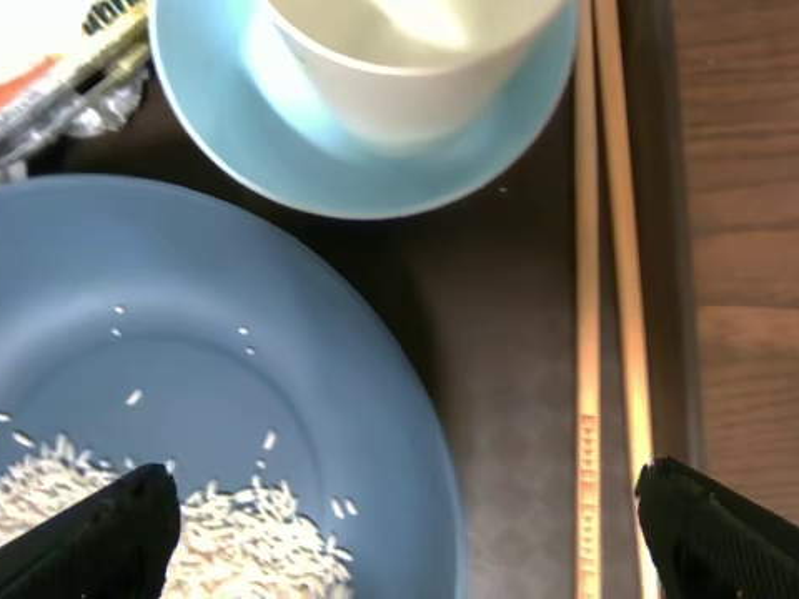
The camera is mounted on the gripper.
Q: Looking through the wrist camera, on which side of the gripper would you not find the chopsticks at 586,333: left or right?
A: left
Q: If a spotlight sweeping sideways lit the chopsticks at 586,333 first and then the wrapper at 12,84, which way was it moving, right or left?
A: left
